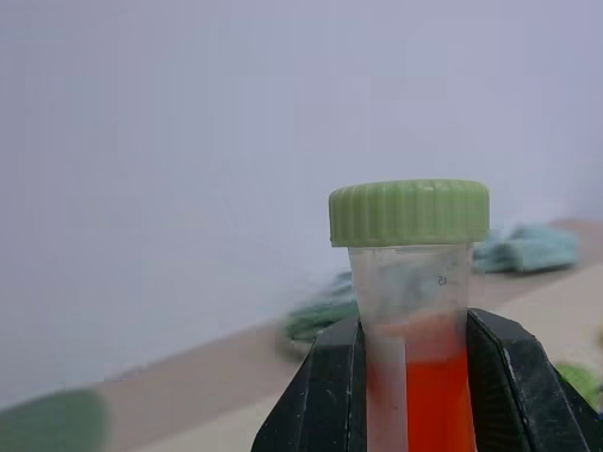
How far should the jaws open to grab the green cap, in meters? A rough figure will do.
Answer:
0.01 metres
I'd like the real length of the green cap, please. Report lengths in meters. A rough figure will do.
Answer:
0.03 metres
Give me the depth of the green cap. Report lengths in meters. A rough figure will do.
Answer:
0.08 metres
